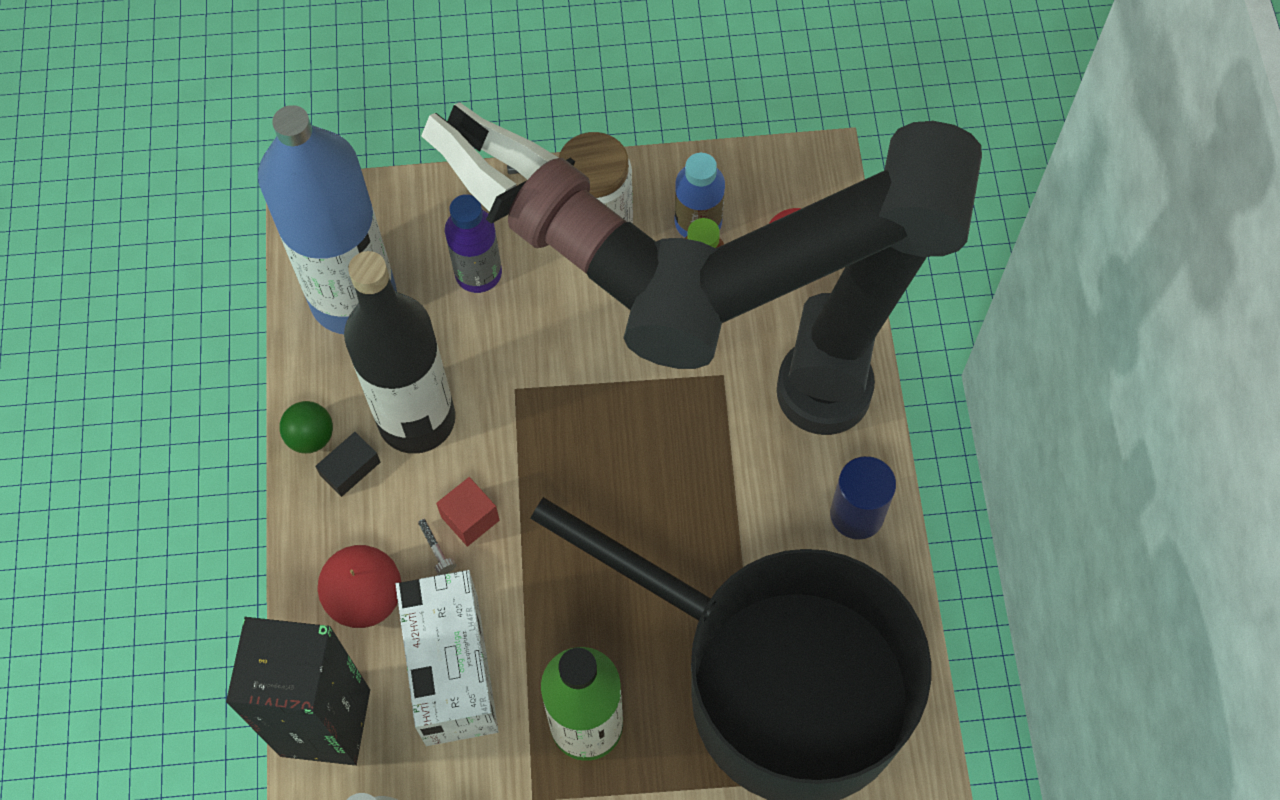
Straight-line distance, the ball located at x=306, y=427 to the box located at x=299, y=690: 0.33 meters.
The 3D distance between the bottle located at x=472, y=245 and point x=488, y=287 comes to 0.09 meters.
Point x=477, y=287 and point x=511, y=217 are 0.38 meters apart.
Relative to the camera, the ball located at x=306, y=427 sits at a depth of 1.54 meters.
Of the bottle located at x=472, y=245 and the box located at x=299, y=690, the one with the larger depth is the bottle.
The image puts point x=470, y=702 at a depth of 1.40 meters.
